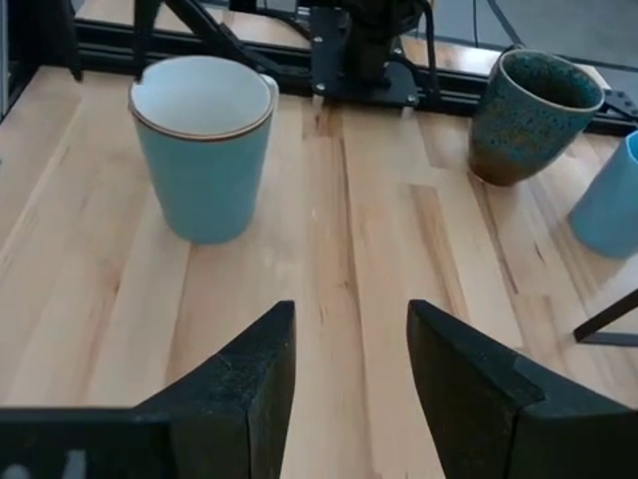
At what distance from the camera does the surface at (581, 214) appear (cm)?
43.1
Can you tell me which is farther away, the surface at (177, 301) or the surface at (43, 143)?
surface at (43, 143)
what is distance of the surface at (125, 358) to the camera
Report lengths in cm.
28.9
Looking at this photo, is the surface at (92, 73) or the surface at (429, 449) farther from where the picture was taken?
surface at (92, 73)
